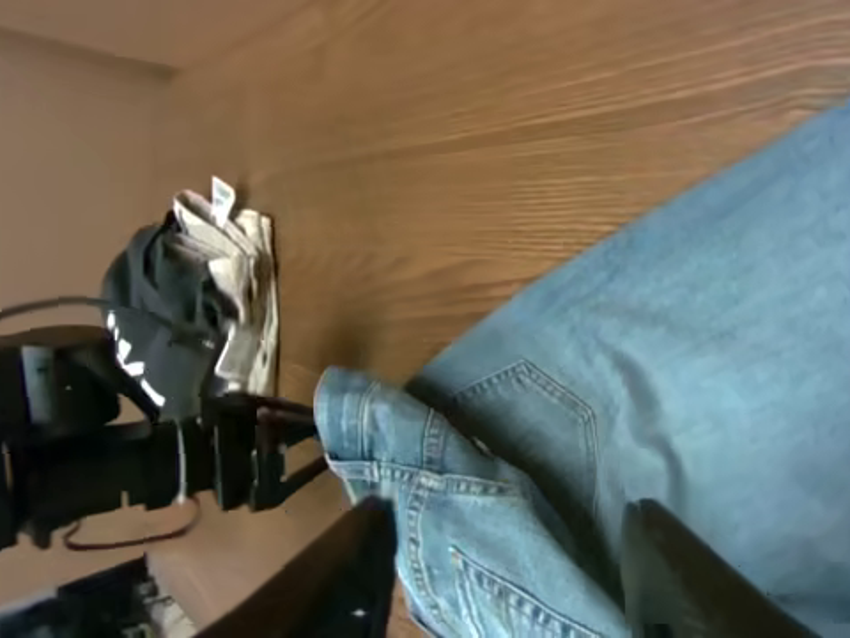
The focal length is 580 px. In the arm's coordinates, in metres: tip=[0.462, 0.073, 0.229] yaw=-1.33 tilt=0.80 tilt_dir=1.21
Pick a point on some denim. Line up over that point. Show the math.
Denim: pixel (785, 365)
Going straight down, the gripper lands at: (825, 387)
Gap right in the image ≈ -0.018 m
Gap up in the image ≈ 0.010 m
Image right, in the arm's axes = (cos(yaw), sin(yaw)) = (cos(-1.33), sin(-1.33)) = (0.238, -0.971)
Image up, in the arm's axes = (-sin(yaw), cos(yaw)) = (0.971, 0.238)
Move = gap right × image right + gap up × image up = -0.018 × (0.238, -0.971) + 0.010 × (0.971, 0.238) = (0.005, 0.020) m
New position = tip + move = (0.462, 0.073) + (0.005, 0.020) = (0.467, 0.093) m
Length of the move = √(0.005² + 0.020²) = 0.021 m
Already lined up (within 0.02 m)? 0.021 ≥ 0.02, so no
